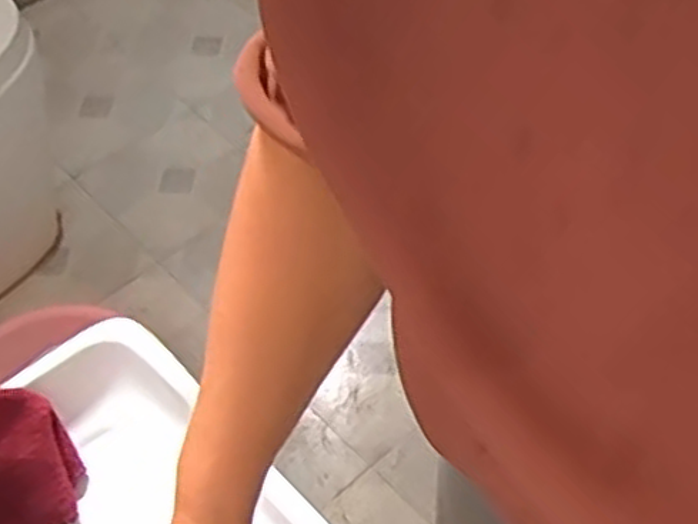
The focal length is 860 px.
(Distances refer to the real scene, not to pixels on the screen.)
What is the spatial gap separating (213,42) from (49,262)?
68.9cm

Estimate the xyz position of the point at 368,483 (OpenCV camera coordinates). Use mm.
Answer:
(33, 358, 1362)

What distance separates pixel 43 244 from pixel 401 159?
62.49 inches

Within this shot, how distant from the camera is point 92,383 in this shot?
1.981ft

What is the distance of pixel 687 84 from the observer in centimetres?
20.0

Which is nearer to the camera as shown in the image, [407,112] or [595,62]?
[595,62]

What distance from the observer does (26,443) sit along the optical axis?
54.5 cm

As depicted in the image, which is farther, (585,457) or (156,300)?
(156,300)

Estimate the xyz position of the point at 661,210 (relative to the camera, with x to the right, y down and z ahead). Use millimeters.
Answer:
(79, -13, 214)

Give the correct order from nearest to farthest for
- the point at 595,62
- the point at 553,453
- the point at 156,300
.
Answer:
the point at 595,62 → the point at 553,453 → the point at 156,300

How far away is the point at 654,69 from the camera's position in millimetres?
204

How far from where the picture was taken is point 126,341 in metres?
0.62

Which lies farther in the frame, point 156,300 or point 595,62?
point 156,300

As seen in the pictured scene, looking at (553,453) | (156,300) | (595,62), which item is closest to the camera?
(595,62)

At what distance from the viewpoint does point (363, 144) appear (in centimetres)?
24.5

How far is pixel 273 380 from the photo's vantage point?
0.42 m

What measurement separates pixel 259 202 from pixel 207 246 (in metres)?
1.35

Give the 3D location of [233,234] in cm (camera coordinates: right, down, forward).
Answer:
(-5.4, -1.2, 41.7)

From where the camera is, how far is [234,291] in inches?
16.45

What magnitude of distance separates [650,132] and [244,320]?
0.25 m

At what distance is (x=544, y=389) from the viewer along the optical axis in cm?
23.4

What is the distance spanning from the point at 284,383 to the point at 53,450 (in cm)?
21.5
